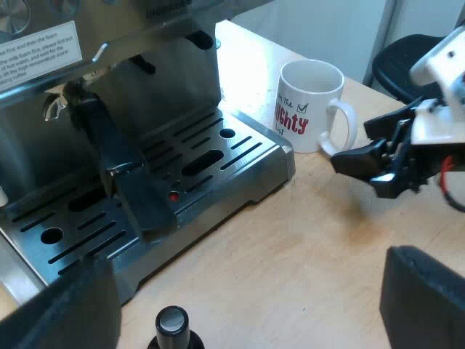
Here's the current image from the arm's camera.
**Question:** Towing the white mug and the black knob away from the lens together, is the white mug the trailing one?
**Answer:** no

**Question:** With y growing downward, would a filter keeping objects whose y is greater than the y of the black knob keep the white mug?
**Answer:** no

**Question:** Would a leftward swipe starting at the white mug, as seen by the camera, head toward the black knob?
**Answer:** yes

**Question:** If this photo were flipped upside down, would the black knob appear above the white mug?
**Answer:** yes

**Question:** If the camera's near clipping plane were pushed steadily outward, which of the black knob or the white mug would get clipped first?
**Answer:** the black knob

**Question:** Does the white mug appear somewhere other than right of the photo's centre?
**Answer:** no

